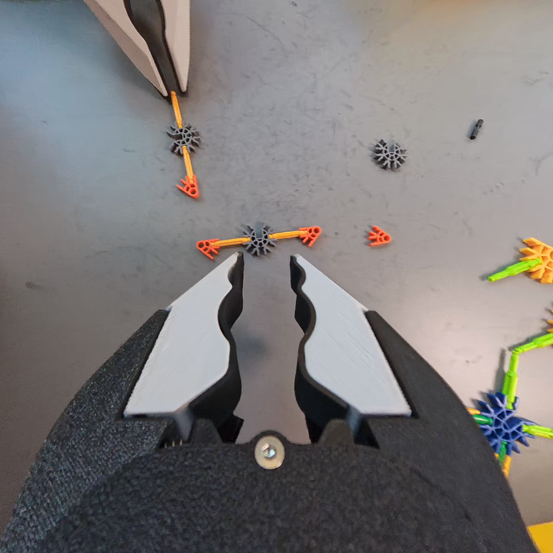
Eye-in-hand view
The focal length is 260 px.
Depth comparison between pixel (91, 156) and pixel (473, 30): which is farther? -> pixel (473, 30)
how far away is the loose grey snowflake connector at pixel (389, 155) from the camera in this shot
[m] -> 0.185 m
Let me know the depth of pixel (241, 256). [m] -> 0.144 m
